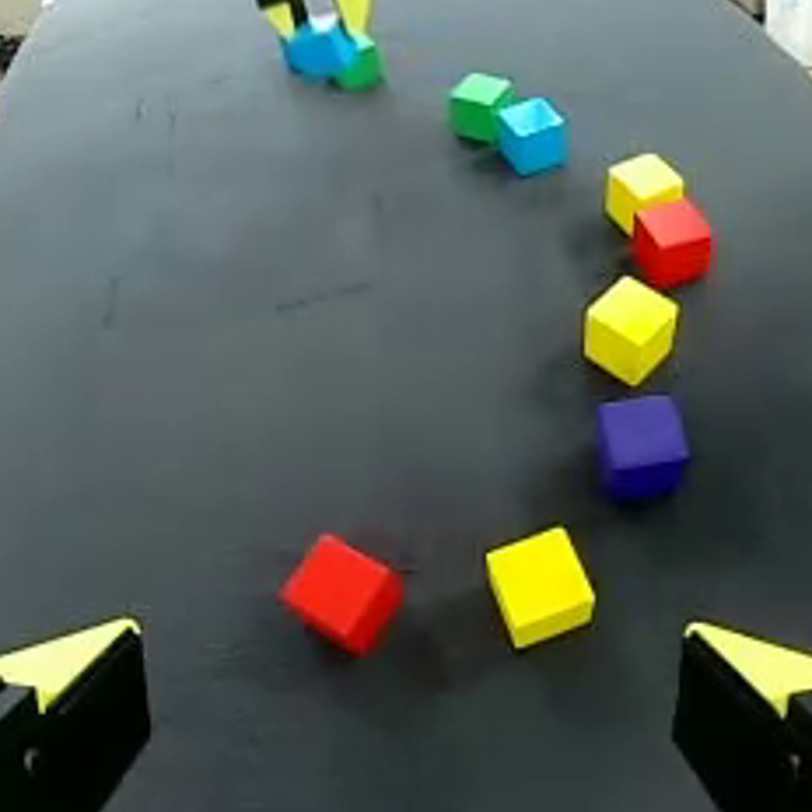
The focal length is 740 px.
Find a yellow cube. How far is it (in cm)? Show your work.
Pixel: (540, 586)
Edge pixels: (497, 603), (582, 571)
Size in pixels = sqrt((582 - 497)^2 + (603 - 571)^2) = 91 px
Real size ≈ 3.2 cm
Distance from the camera = focal length * real size / size in pixels = 740 * 3.2 / 91 = 26.0 cm
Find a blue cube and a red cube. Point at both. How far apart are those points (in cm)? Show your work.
Blue cube: at (642, 428), depth ≈ 27.6 cm
Red cube: at (341, 593), depth ≈ 25.5 cm
Difference across the image ≈ 12.8 cm
Depth difference = 27.6 - 25.5 = 2.1 cm
Total distance = sqrt(difference across the image^2 + depth difference^2) = sqrt(12.8^2 + 2.1^2) = 13.0 cm
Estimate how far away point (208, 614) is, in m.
0.285
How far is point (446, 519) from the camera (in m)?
0.298
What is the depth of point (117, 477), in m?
0.334
